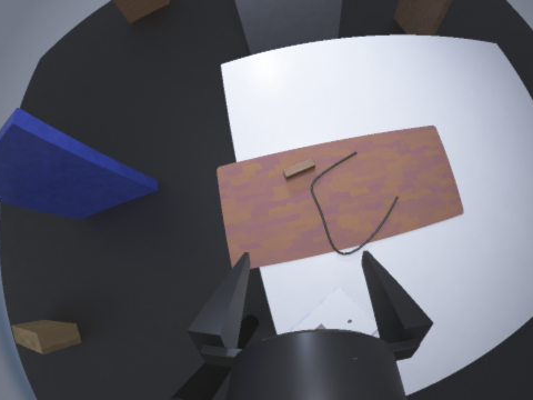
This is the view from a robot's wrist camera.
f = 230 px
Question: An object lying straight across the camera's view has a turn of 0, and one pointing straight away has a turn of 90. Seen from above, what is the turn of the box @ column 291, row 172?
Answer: about 22 deg

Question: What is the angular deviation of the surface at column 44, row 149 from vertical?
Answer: about 0 deg

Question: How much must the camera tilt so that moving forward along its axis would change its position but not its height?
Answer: about 76 deg

